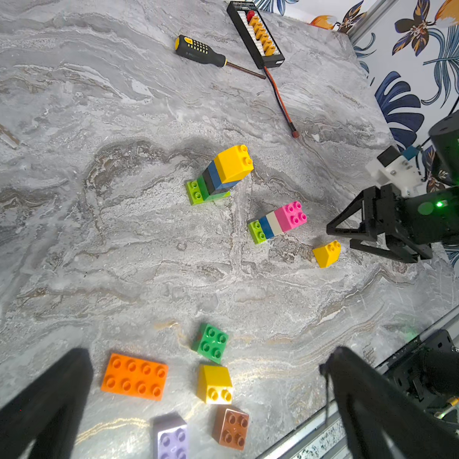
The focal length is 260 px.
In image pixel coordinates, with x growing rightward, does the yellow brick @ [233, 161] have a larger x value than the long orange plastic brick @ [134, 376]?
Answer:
yes
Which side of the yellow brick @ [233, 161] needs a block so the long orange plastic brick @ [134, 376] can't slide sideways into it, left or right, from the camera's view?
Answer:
left
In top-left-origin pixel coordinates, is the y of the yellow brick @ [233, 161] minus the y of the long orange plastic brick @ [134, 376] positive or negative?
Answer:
negative
